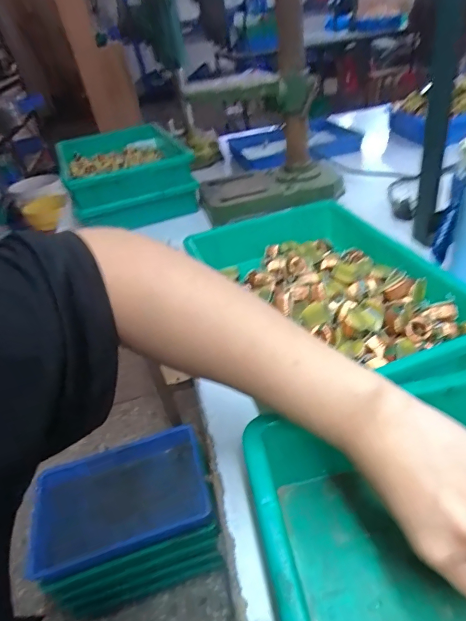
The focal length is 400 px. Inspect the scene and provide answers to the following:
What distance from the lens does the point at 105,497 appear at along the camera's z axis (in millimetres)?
918

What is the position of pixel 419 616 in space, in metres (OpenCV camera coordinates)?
(0.116, 0.191, 0.214)

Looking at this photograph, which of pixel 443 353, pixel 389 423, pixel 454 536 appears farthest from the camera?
pixel 443 353

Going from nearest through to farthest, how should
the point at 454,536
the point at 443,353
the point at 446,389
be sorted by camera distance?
the point at 454,536, the point at 446,389, the point at 443,353

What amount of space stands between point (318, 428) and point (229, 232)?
434mm

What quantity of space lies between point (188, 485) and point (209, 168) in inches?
32.76

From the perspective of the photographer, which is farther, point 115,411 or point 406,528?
point 115,411

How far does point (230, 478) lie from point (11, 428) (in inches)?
6.72

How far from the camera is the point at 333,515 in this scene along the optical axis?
0.278 m

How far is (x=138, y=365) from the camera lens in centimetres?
157.9

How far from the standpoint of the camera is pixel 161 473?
929 millimetres

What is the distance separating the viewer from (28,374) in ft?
0.743

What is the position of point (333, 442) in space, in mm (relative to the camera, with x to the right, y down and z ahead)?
(60, 78, 223)

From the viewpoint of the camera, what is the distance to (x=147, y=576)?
0.848 metres

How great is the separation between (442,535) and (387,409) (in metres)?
0.069

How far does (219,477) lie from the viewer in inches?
12.99

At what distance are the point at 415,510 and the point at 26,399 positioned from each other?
0.221 metres

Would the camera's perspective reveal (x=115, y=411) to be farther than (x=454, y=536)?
Yes

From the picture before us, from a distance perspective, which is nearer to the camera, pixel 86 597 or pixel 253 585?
pixel 253 585

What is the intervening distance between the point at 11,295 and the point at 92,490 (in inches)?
33.62

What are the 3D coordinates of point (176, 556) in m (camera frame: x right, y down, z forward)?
(-0.126, 0.543, 0.827)

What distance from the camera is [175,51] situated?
47.34 inches

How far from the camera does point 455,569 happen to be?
17.7 cm
